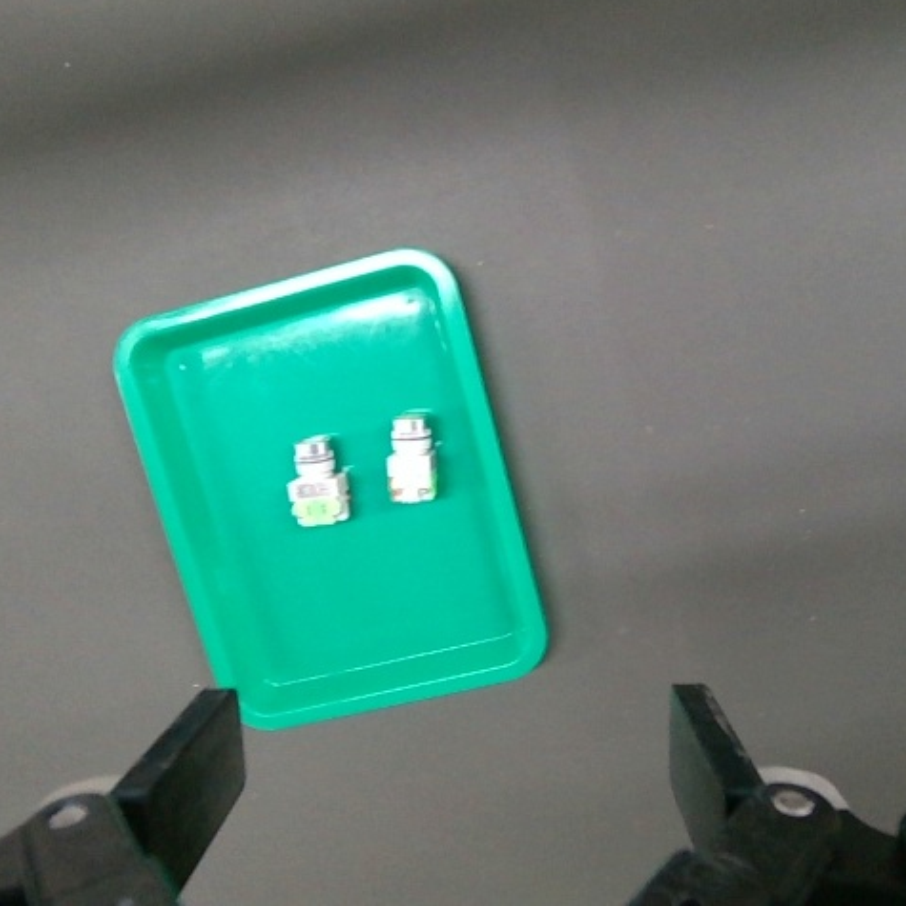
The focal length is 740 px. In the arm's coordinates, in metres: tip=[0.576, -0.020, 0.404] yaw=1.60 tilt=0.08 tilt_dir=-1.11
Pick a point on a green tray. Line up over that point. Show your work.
Green tray: at (391, 605)
Spot straight below the gripper: (533, 471)
Gap right in the image ≈ -0.115 m
Gap up in the image ≈ -0.107 m
Image right, in the arm's axes = (cos(yaw), sin(yaw)) = (cos(1.60), sin(1.60)) = (-0.029, 1.000)
Image up, in the arm's axes = (-sin(yaw), cos(yaw)) = (-1.000, -0.029)
Move = gap right · image right + gap up · image up = -0.115 · (-0.029, 1.000) + (-0.107) · (-1.000, -0.029) = (0.110, -0.112) m
New position = tip + move = (0.576, -0.020) + (0.110, -0.112) = (0.686, -0.132) m
Length of the move = √(0.110² + (-0.112)²) = 0.157 m
Lined up already (within 0.02 m)? 0.157 ≥ 0.02, so no
